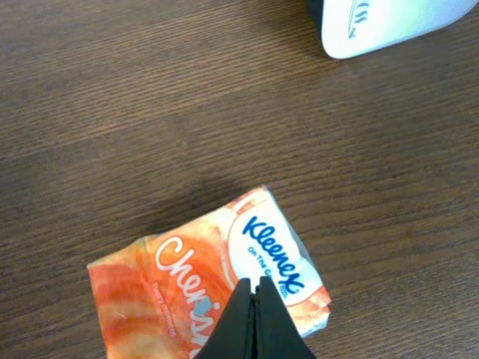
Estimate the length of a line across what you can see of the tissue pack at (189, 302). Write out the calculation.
Actual size ≈ 7.5 cm
Edge pixels: (103, 340), (306, 251)
Size in the image = √((306 − 103)² + (340 − 251)²) = 222 px
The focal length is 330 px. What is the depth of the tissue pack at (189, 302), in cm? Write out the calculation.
Depth = focal length × actual size / size in the image = 330 × 7.5 / 222 = 11.1 cm
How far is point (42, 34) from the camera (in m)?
0.187
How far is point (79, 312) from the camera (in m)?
0.136
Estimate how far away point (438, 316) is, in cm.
12.8
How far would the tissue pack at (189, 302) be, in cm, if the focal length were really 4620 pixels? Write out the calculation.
Depth = focal length × actual size / size in the image = 4620 × 7.5 / 222 = 156.1 cm
